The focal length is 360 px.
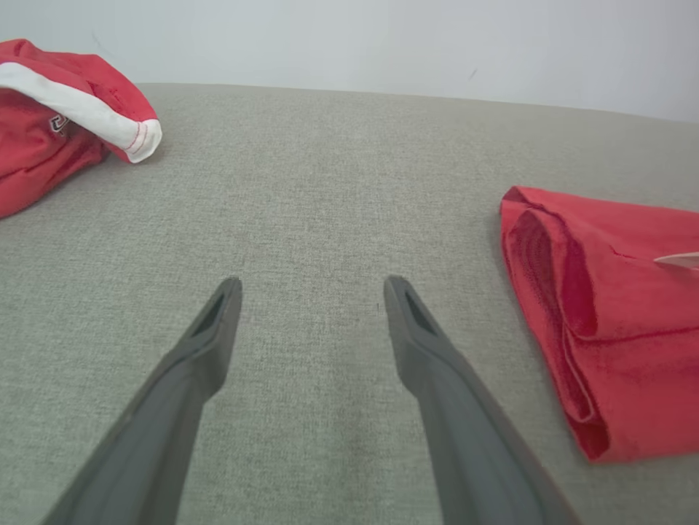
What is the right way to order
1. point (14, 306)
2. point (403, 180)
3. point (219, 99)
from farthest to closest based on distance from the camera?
point (219, 99) → point (403, 180) → point (14, 306)

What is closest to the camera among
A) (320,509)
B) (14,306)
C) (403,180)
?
(320,509)

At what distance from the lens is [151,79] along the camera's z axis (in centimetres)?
55.2

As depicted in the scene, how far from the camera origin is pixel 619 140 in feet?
1.166

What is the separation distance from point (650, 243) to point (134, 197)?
30.6cm

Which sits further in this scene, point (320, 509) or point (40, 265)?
point (40, 265)

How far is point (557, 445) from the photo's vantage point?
0.153m

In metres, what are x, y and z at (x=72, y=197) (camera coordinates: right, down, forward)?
(-0.184, -0.044, 0.214)

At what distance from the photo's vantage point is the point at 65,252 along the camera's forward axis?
18.3cm

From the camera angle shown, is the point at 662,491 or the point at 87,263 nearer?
the point at 662,491

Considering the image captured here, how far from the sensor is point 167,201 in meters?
0.219

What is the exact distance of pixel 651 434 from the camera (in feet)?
0.494

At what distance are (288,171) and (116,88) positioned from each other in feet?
0.495

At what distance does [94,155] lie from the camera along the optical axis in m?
0.233

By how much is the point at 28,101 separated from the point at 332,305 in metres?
0.217

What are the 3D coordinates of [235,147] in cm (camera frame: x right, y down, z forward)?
(-9.0, -9.1, 27.4)

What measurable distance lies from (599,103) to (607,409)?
672 millimetres

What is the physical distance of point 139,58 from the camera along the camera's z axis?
53.5cm

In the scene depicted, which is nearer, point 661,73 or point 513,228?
point 513,228

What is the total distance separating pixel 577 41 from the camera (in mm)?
580

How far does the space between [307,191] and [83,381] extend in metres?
0.167

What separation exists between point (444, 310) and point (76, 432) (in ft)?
0.583

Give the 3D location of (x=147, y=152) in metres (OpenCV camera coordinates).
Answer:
(-0.143, -0.078, 0.238)
